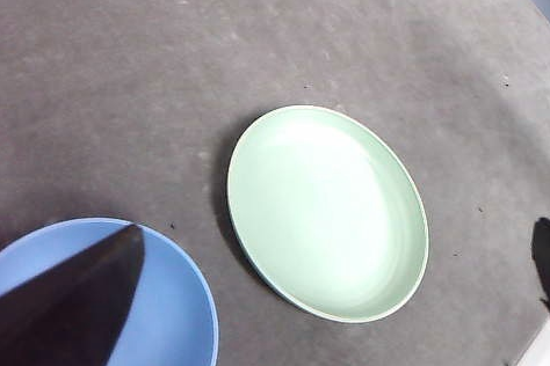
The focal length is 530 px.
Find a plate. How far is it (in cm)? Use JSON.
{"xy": [328, 211], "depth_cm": 47.0}
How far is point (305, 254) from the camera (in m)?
0.430
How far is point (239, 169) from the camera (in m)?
0.432
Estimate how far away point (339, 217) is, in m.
0.473
